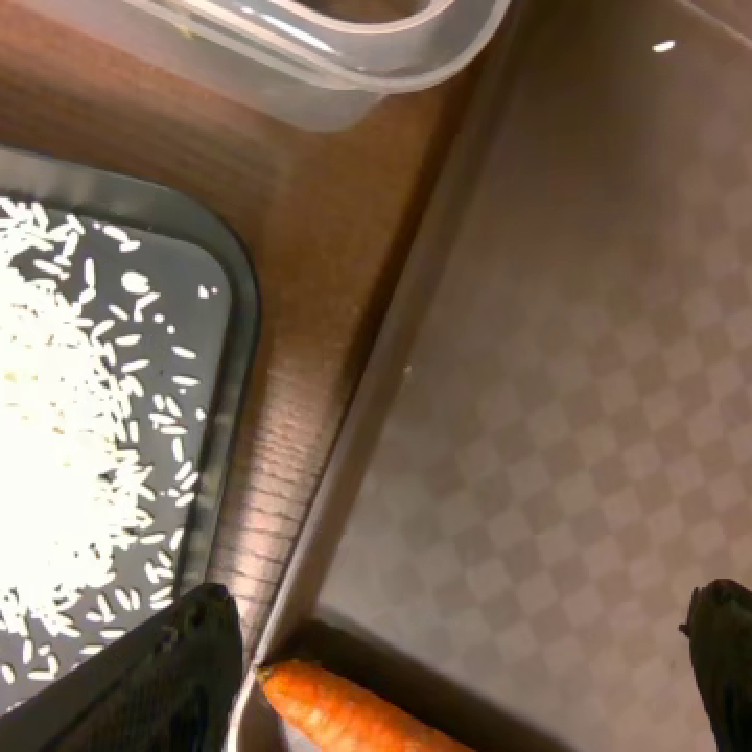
(1) sideways move needed to align with the carrot at (351, 717) (meters)? Round it. Number only. Use signs: + is left.
Solution: 0.03
(2) Please estimate how far the carrot at (351, 717) lies ahead of the gripper tips along its pointing axis. I need it in meters. Round it. Number only.
Solution: 0.06
